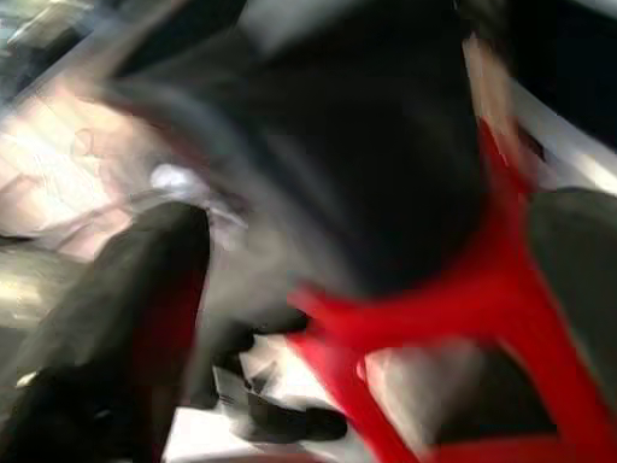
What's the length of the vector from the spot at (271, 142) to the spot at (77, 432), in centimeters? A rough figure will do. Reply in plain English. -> A string stretched from the spot at (271, 142) to the spot at (77, 432) would measure 24 cm.
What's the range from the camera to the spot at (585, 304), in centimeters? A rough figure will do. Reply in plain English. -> The estimated depth of the spot at (585, 304) from the camera is 8 cm.
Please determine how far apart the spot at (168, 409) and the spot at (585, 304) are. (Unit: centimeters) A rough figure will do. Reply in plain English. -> The 3D distance between the spot at (168, 409) and the spot at (585, 304) comes to 7 cm.
